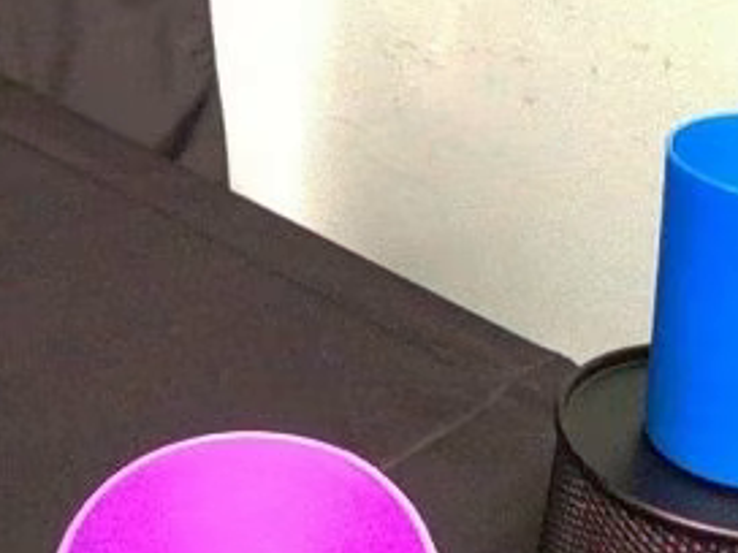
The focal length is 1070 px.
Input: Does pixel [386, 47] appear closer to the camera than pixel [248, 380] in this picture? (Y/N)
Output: N.
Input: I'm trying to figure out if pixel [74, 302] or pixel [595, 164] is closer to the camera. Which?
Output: Should be pixel [74, 302].
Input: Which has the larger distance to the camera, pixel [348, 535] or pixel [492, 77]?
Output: Farther: pixel [492, 77]
